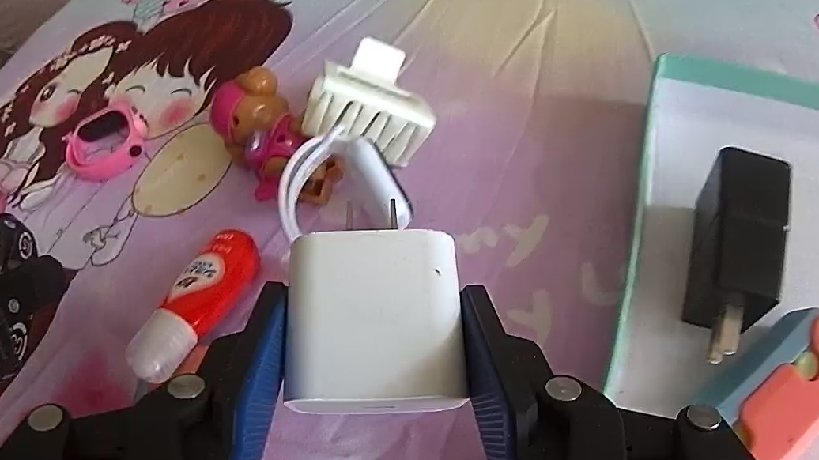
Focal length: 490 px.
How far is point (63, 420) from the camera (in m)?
0.063
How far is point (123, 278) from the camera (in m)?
0.216
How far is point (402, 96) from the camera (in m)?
0.217
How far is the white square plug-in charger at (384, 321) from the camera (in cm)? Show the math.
True size ≈ 3.9 cm
Edge pixels: (287, 324), (460, 319)
Size in pixels = sqrt((460 - 287)^2 + (324 - 319)^2) = 173 px
Distance from the camera = focal length * true size / size in pixels = 490 * 3.9 / 173 = 11.0 cm
